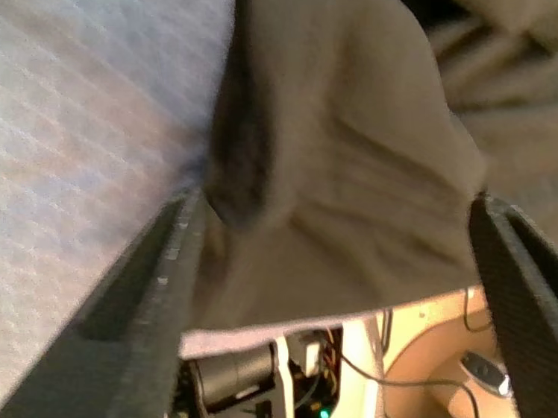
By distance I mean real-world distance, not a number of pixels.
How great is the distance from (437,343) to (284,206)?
1.127 metres

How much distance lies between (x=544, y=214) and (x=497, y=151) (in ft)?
0.301

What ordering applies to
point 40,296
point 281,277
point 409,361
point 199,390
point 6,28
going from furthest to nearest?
point 409,361 > point 199,390 > point 281,277 > point 40,296 > point 6,28

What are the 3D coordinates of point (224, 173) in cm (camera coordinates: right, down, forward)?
(-1.8, -1.2, 16.5)

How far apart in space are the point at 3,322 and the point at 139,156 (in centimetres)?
6.8

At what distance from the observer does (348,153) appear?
17.2 centimetres

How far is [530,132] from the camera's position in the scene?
0.237 metres

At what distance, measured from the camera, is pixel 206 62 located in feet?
0.505

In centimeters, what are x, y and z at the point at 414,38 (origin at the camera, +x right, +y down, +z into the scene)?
(4.3, -5.4, 15.2)

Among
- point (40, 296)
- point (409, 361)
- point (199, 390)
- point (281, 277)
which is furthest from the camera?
point (409, 361)

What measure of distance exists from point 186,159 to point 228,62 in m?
0.035

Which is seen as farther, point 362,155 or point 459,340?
point 459,340

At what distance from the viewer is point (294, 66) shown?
0.150 metres

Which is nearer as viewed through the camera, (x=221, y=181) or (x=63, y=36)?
(x=63, y=36)

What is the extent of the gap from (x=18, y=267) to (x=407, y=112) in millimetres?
133

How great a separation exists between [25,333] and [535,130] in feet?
0.789

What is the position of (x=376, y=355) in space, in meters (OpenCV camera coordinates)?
(0.160, 0.243, 0.786)

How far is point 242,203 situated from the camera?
0.164m

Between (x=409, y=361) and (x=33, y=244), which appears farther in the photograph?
(x=409, y=361)

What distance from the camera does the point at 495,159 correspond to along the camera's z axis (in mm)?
233

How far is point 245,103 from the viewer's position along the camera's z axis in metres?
0.156

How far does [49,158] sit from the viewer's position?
14.0cm

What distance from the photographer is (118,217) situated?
6.24 inches
